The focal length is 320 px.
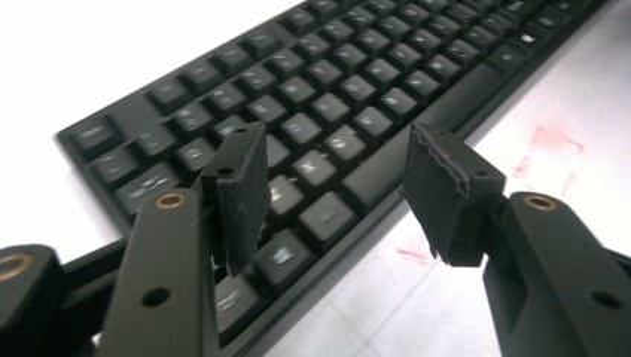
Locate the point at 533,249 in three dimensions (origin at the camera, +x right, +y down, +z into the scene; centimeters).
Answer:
(4.0, 1.3, 5.9)

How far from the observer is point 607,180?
0.163m

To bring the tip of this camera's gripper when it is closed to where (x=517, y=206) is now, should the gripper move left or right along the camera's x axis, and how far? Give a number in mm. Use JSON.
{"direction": "right", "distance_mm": 39}

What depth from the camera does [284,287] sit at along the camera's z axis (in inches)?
4.62

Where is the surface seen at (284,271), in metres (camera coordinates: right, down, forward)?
(-0.011, 0.034, 0.117)

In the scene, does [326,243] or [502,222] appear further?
[326,243]

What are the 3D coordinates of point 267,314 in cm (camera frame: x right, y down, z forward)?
(-1.7, 4.8, 11.3)

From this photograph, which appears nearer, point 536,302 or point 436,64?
point 536,302

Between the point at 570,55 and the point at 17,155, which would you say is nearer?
the point at 17,155

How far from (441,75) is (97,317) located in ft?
0.563

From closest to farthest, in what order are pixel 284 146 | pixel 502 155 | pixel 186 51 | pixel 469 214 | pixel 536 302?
pixel 536 302
pixel 469 214
pixel 284 146
pixel 502 155
pixel 186 51

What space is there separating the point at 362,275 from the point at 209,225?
80 millimetres

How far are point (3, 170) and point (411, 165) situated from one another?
187 millimetres

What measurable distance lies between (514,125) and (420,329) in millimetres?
125

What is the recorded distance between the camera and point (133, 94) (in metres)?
0.156

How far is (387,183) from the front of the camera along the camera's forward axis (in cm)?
13.8

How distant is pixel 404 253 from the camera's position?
140 millimetres

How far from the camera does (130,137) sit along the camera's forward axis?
0.144 metres

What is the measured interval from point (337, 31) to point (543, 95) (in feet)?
0.424

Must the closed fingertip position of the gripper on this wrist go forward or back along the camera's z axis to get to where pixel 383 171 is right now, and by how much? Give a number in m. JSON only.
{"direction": "forward", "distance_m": 0.033}

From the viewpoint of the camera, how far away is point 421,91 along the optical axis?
0.162 metres

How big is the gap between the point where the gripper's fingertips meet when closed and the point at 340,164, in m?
0.034

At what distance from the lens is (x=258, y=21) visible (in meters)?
0.217

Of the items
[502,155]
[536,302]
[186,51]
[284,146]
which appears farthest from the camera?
[186,51]

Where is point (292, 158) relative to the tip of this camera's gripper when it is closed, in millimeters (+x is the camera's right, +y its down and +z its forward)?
(-15, -4, 35)

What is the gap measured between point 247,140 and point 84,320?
0.055 metres

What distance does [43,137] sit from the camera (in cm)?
16.4
